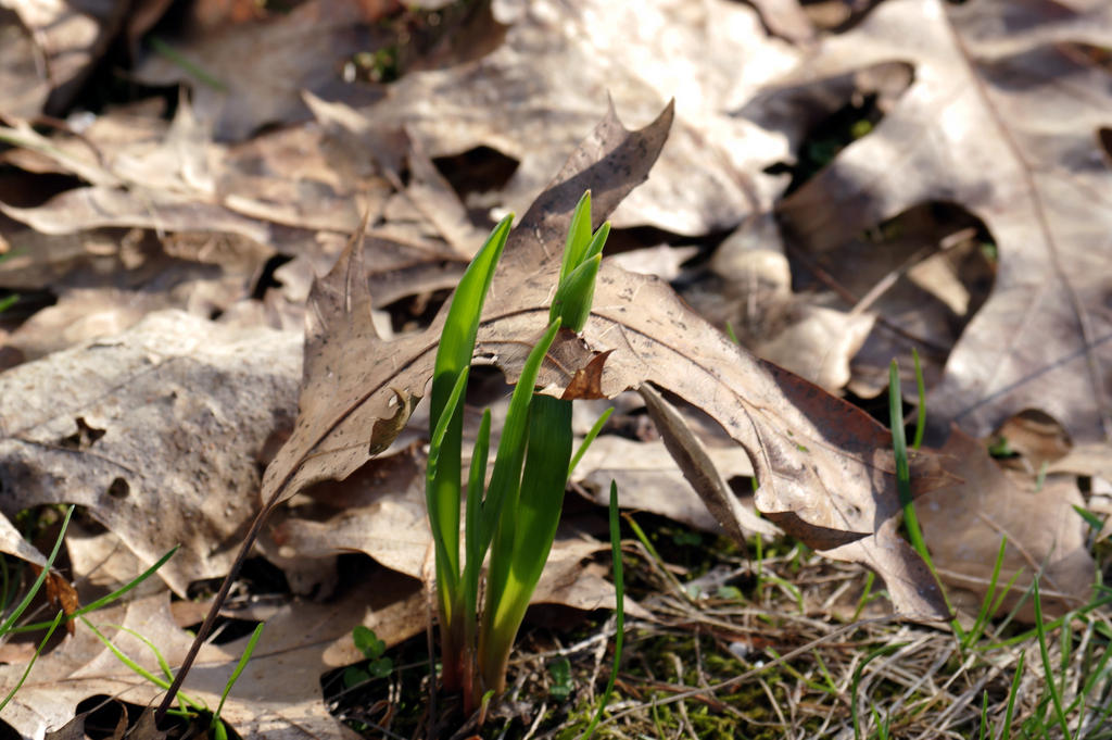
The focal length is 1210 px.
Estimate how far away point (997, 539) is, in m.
0.299
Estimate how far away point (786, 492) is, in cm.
23.5
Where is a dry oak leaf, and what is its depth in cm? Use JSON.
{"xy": [647, 346], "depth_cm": 24.0}
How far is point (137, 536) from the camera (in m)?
0.281
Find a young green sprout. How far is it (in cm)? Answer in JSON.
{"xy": [515, 473], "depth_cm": 23.0}
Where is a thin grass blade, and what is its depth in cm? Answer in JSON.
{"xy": [238, 672], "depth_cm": 23.3}
